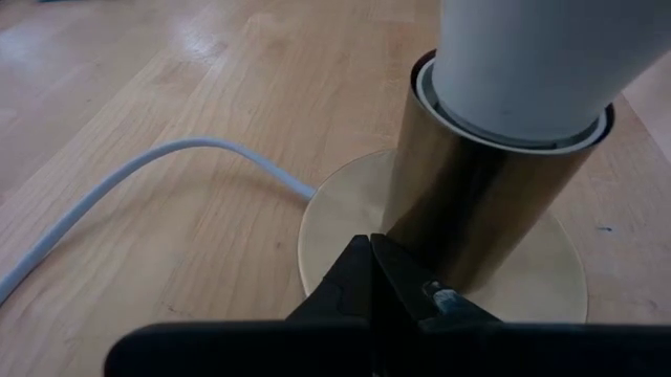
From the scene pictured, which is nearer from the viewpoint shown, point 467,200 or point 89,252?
point 467,200

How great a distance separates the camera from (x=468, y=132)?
77mm

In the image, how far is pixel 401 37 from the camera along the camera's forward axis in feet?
0.906

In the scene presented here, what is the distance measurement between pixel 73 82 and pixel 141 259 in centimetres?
16.4

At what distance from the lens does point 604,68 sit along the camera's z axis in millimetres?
59

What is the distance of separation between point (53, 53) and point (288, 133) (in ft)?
0.668

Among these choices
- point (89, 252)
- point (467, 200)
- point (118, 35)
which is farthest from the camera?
point (118, 35)

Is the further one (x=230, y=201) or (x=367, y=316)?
(x=230, y=201)

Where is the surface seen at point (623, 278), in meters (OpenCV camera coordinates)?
(0.117, 0.036, 0.137)

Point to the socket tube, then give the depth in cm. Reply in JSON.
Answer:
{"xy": [472, 199], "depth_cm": 8.4}

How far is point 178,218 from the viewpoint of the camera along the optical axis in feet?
0.512

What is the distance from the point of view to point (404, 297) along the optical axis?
6.7 cm

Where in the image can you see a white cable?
(151, 155)

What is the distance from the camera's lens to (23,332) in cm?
12.5

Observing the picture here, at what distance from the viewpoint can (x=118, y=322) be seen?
0.127 m

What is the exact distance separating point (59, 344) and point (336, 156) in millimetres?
141

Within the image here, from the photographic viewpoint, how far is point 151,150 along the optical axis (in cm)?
17.9

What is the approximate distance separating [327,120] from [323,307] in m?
0.157

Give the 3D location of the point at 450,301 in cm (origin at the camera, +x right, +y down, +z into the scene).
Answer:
(2.2, 2.1, 6.5)
